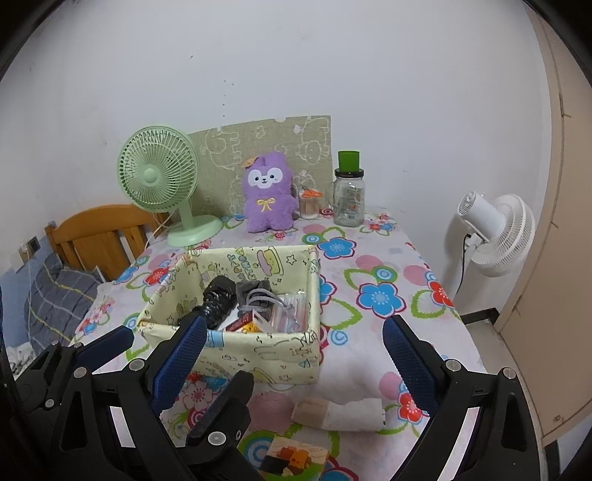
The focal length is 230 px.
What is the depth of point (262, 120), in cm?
56.5
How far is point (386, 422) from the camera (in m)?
0.179
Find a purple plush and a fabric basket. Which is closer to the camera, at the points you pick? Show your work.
Purple plush: at (270, 204), depth ≈ 55.7 cm
Fabric basket: at (280, 358), depth ≈ 20.0 cm
Compare the depths: 20.0 < 55.7
Answer: fabric basket
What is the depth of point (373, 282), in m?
0.379
